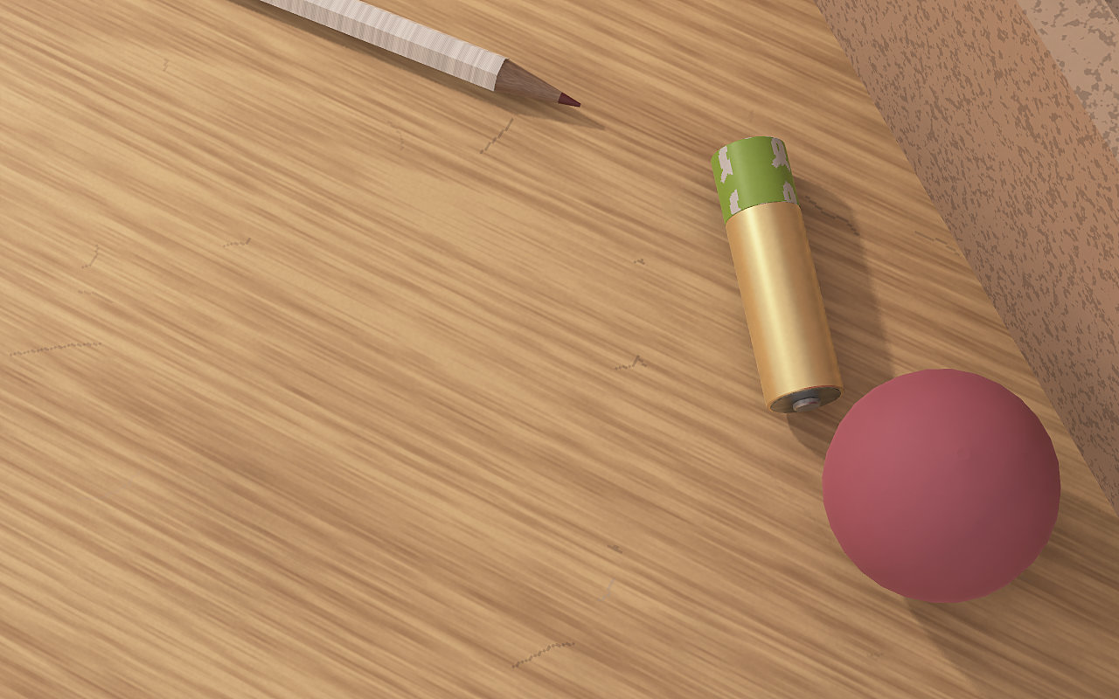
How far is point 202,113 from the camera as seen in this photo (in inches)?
14.43

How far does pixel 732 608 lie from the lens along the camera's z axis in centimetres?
33.5

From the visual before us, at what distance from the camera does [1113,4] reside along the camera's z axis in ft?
1.213

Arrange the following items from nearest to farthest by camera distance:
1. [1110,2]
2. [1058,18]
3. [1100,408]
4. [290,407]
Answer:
[1058,18] < [1100,408] < [290,407] < [1110,2]

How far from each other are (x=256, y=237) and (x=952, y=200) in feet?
0.430

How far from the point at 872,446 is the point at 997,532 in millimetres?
24

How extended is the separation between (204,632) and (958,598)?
131 millimetres

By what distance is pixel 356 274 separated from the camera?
356 millimetres

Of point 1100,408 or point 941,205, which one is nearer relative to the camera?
point 1100,408

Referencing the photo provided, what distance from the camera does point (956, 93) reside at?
12.85 inches

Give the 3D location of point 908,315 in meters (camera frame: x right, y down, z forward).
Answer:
(0.065, -0.006, 0.352)

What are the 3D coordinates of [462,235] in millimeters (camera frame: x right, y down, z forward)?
(-19, -22, 358)

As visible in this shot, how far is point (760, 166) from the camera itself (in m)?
0.347

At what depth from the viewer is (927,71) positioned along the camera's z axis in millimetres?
335

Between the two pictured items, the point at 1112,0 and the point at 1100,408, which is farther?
the point at 1112,0

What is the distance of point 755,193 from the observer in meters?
0.345

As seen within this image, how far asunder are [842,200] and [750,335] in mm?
36

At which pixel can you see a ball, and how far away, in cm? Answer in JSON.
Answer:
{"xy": [936, 495], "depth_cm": 30.2}
